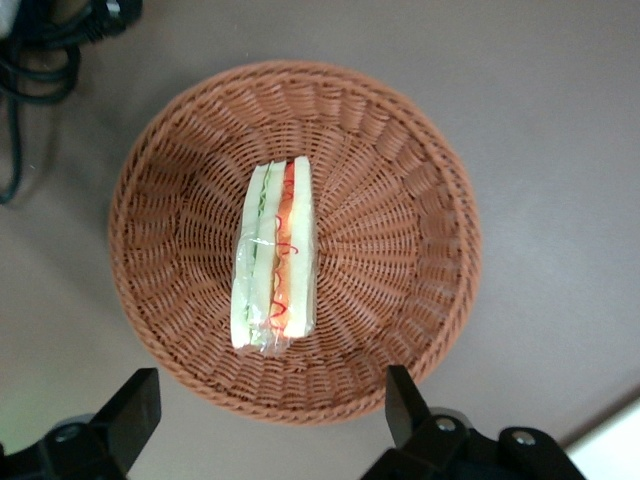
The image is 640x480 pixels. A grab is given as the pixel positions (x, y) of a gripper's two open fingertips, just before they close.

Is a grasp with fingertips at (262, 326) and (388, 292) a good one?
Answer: No

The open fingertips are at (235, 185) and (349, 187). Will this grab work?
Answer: No

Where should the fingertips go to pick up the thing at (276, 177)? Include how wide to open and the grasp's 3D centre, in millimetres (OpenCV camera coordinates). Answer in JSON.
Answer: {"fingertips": [[213, 271], [332, 299]], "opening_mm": 83, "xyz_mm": [-34, 27, 262]}

